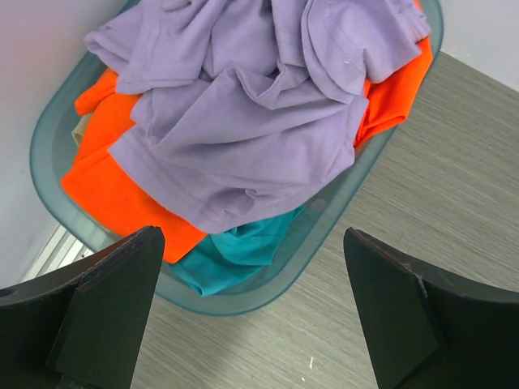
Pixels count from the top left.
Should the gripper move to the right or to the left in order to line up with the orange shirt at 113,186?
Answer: left
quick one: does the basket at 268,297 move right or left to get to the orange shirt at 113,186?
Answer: left
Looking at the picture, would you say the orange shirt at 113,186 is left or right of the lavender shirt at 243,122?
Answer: left
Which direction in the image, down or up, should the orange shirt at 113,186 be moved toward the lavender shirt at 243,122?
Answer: up
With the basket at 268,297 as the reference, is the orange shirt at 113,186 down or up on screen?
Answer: up
